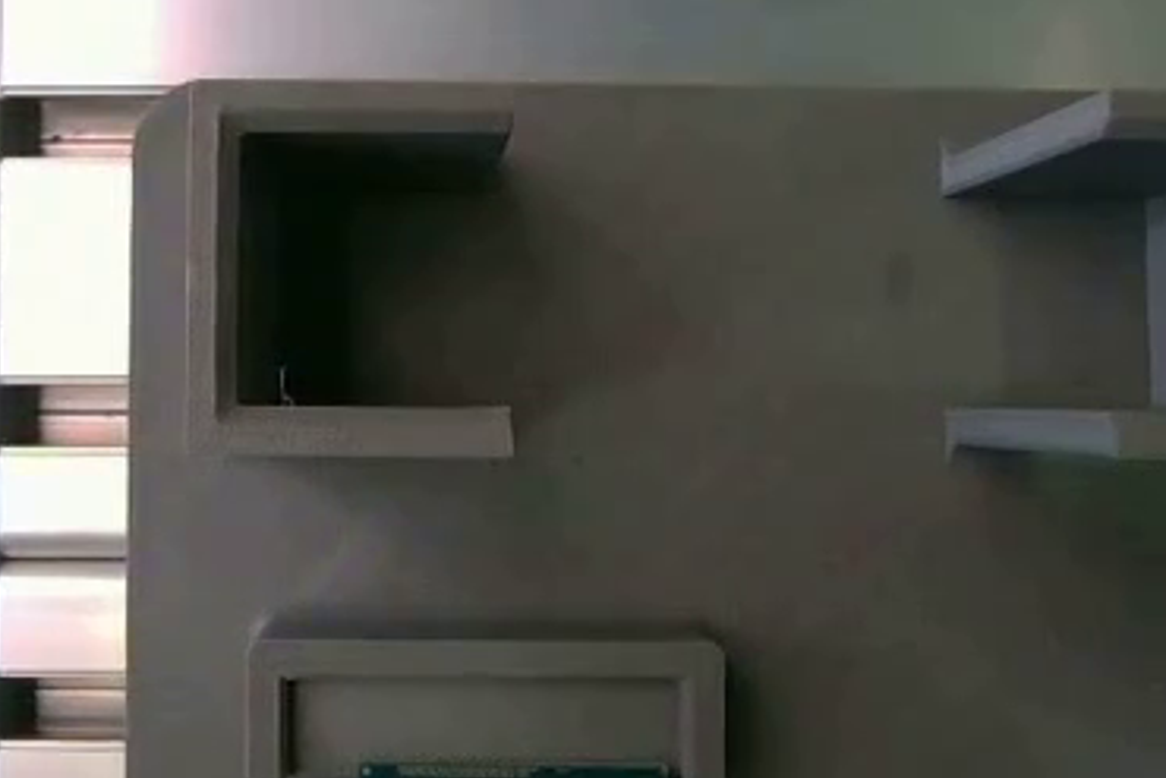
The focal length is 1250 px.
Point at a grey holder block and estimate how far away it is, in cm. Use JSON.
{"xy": [332, 703], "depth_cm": 15.3}
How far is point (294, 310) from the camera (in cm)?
16.3
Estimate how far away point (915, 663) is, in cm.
16.3
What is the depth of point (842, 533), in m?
0.163
